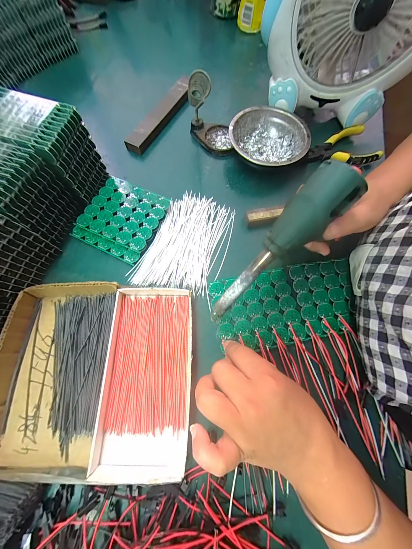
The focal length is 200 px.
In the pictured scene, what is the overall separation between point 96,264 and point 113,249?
32 mm

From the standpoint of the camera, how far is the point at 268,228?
0.307 metres

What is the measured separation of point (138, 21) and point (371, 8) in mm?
618

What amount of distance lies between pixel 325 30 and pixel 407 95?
490mm

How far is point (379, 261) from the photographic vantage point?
0.650 ft

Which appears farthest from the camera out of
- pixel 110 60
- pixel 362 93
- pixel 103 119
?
pixel 103 119

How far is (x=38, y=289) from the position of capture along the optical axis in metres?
0.242

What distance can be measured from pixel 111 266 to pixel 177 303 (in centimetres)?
11.0

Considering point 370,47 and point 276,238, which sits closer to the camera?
point 276,238

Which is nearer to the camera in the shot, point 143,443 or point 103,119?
point 143,443

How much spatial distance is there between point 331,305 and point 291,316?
57mm

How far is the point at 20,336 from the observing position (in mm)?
235

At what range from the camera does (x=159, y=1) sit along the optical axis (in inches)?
19.43

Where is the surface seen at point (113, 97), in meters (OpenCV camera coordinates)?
(-0.369, -0.705, 0.788)

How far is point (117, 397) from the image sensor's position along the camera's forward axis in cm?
22.1

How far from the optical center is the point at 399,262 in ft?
0.592

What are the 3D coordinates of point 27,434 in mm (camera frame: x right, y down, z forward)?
(-187, 167, 207)

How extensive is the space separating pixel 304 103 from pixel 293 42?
8.4 centimetres

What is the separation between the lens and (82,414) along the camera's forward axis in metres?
0.210

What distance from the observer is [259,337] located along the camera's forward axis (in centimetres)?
24.5

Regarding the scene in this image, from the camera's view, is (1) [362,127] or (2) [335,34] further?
(1) [362,127]

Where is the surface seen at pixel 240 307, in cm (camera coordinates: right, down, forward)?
(4.5, 4.3, 25.8)

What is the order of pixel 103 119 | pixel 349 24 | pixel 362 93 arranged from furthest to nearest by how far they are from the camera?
pixel 103 119 > pixel 362 93 > pixel 349 24
